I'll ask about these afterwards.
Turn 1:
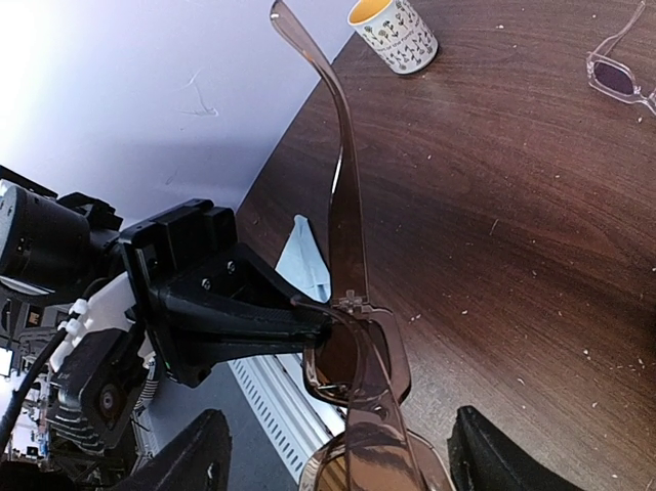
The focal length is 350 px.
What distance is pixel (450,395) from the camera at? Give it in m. 0.288 meters or so.
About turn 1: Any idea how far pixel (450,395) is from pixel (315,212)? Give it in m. Best guess: 0.324 meters.
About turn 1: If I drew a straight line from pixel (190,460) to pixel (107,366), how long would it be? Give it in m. ~0.076 meters
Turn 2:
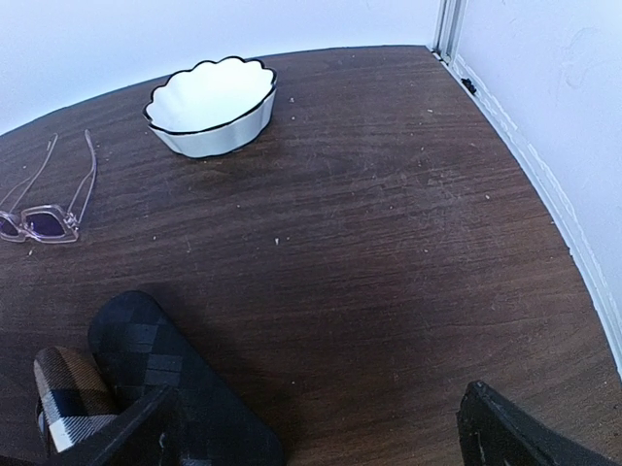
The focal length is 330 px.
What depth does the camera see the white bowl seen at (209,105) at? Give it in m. Roughly 0.343 meters.
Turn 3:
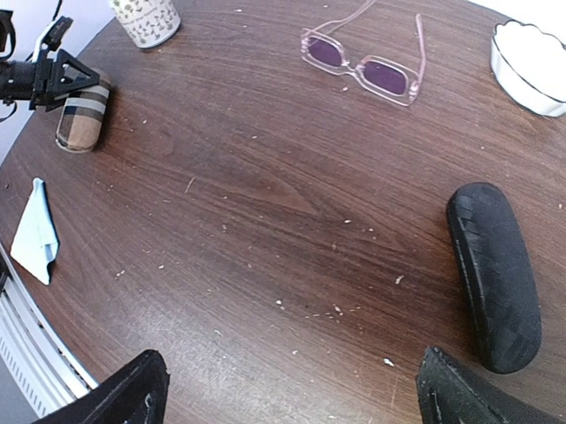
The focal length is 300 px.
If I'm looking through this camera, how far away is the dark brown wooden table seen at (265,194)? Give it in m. It's about 0.279 meters away.
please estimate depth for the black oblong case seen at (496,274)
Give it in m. I'd estimate 0.181 meters.
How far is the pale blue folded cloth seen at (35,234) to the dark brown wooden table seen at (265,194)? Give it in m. That's roughly 0.345 meters.
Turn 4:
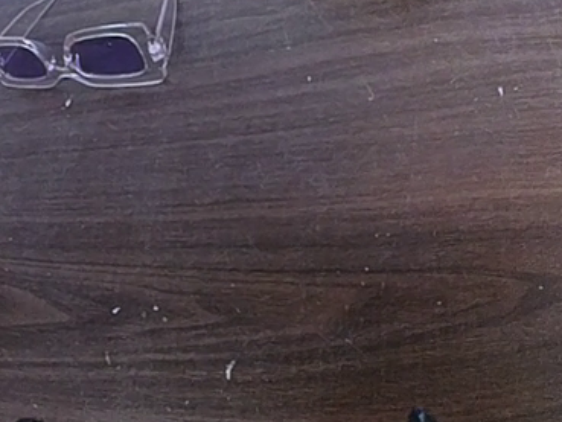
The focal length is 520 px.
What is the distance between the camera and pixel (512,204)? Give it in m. Close to 0.230 meters.
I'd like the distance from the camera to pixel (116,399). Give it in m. 0.226 meters or so.
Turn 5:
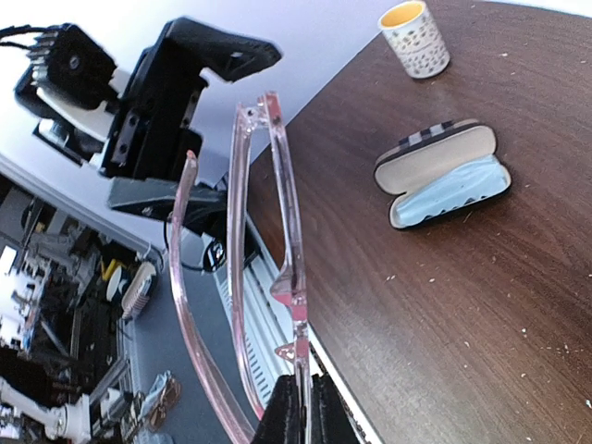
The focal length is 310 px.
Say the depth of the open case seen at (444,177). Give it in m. The camera is 0.357 meters from the open case seen at (444,177).
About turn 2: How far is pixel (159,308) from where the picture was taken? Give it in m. I'd estimate 0.196 meters.
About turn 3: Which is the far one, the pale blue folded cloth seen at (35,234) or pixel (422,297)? I'd go with the pale blue folded cloth seen at (35,234).
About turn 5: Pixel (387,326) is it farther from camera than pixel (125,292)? No
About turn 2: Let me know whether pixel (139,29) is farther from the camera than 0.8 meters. No
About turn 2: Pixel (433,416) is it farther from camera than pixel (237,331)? No
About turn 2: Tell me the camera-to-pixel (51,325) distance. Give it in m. I'd say 0.211 meters.
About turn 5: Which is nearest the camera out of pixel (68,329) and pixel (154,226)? Pretty sure it's pixel (154,226).
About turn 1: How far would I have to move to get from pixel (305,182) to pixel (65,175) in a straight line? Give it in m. The distance is about 0.468 meters.
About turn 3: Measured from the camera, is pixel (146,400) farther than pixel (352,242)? No
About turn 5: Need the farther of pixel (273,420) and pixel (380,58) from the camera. My answer is pixel (380,58).
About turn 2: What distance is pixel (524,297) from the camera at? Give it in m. It's 0.213 meters away.
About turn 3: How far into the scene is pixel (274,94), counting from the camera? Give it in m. About 0.321 meters.
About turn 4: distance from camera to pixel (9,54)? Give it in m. It's roughly 0.308 meters from the lens.
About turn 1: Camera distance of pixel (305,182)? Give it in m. Roughly 0.565 meters from the viewpoint.
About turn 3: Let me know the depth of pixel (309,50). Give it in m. The camera is 0.317 meters from pixel (309,50).
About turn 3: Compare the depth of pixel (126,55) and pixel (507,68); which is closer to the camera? Closer: pixel (507,68)
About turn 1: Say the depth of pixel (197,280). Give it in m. I'd estimate 0.165 meters.
